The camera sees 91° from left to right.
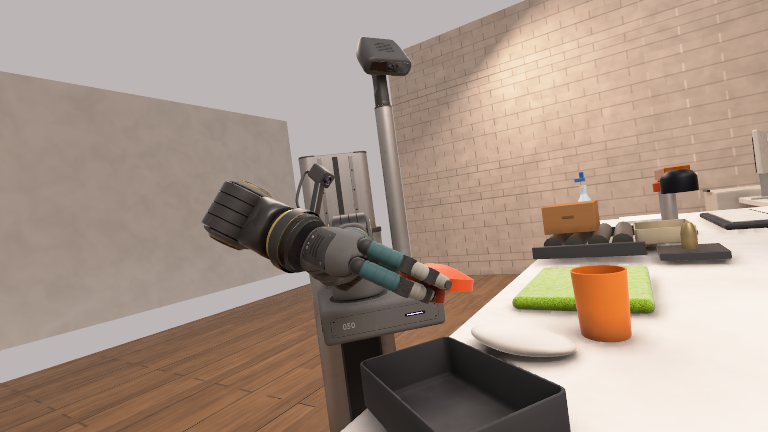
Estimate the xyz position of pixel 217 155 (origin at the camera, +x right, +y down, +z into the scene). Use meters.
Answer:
(-2.994, -1.088, 6.749)

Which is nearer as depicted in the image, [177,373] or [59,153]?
[177,373]

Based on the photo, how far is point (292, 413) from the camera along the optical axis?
6.458ft

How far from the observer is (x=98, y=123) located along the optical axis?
526.0 centimetres

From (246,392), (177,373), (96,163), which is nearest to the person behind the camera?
(246,392)

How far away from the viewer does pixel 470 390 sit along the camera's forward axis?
16.45 inches

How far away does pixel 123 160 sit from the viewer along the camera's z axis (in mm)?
5474

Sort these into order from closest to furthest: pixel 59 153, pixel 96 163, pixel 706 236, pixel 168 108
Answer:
pixel 706 236 < pixel 59 153 < pixel 96 163 < pixel 168 108

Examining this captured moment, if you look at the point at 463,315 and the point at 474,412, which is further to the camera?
the point at 463,315

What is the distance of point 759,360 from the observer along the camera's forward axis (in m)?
0.41

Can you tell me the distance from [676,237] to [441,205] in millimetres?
4182

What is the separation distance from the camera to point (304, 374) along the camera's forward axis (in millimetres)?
2455

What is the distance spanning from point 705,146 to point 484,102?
90.37 inches

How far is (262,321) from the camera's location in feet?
13.13

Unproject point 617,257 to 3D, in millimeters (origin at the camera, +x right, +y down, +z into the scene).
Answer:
(663, 118, 1065)

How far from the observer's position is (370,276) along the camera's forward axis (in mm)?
300

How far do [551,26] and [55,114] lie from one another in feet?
20.55

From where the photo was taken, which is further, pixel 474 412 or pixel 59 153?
pixel 59 153

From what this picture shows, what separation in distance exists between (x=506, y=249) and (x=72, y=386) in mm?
4430

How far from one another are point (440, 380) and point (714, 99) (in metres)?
4.59

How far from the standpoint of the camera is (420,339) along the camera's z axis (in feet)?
9.27

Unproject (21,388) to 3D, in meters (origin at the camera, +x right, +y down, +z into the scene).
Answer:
(-2.796, 1.330, 2.894)

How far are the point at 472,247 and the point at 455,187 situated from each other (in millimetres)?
836
